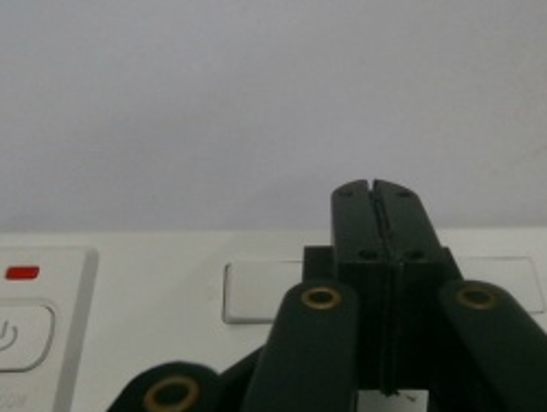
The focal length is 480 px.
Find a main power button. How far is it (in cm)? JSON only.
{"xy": [3, 336], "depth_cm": 9.5}
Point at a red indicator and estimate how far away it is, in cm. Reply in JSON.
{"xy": [16, 272], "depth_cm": 10.2}
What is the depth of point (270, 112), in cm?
16.4
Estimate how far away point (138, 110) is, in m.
0.160
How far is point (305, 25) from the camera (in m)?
0.187
